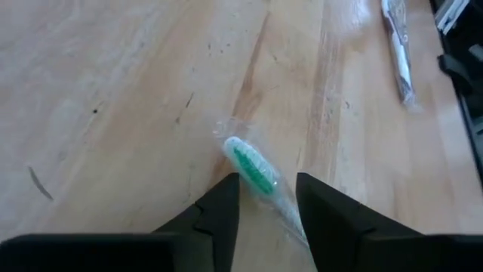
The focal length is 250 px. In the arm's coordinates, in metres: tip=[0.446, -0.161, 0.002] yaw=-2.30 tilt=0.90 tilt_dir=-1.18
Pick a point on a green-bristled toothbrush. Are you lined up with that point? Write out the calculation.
Green-bristled toothbrush: pixel (260, 174)
Going straight down, the gripper lands at: (266, 181)
Offset right in the picture ≈ -0.007 m
Offset up in the picture ≈ 0.000 m
Picture right, in the arm's axes = (cos(yaw), sin(yaw)) = (cos(-2.30), sin(-2.30)) = (-0.666, -0.746)
Picture up, in the arm's axes = (-sin(yaw), cos(yaw)) = (0.746, -0.666)
Move = offset right · picture right + offset up · picture up = -0.007 · (-0.666, -0.746) + 0.000 · (0.746, -0.666) = (0.005, 0.005) m
Goal = tip + move = (0.446, -0.161) + (0.005, 0.005) = (0.451, -0.156) m
Length of the move = √(0.005² + 0.005²) = 0.007 m
Lined up (within 0.02 m)? 0.007 < 0.02, so yes
